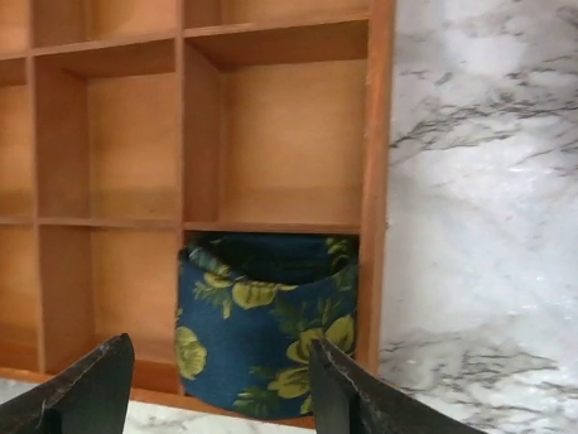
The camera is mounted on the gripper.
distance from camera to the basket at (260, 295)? approximately 18.0 cm
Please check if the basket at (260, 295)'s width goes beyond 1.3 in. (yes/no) yes
